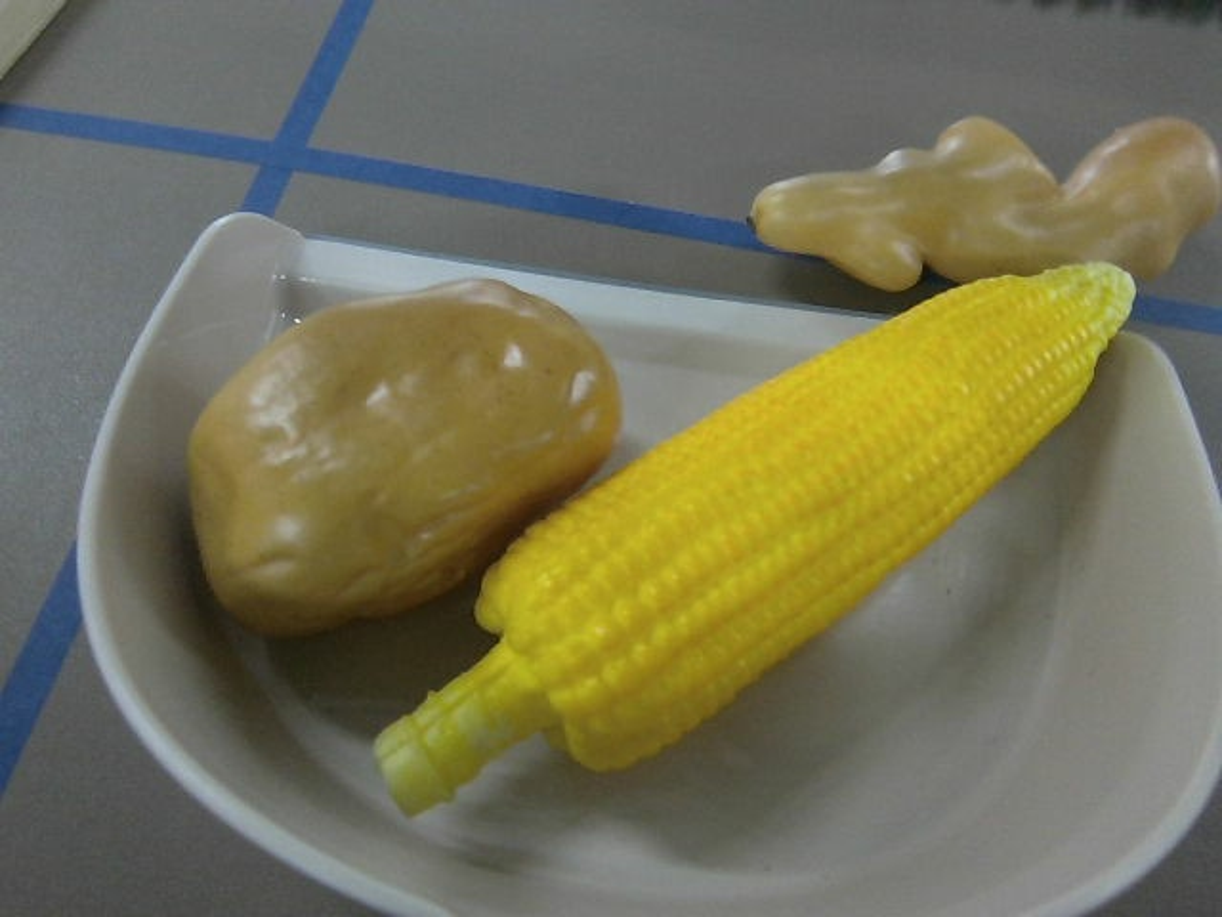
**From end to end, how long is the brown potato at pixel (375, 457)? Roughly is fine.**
3 inches.

